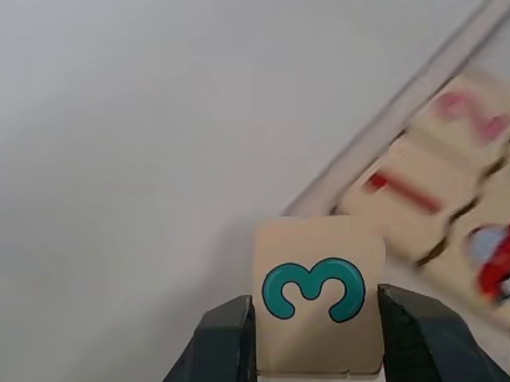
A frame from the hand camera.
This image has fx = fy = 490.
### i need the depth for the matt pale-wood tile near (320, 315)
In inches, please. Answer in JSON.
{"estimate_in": 3.8}

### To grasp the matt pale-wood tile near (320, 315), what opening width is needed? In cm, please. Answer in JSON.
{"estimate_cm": 2.4}

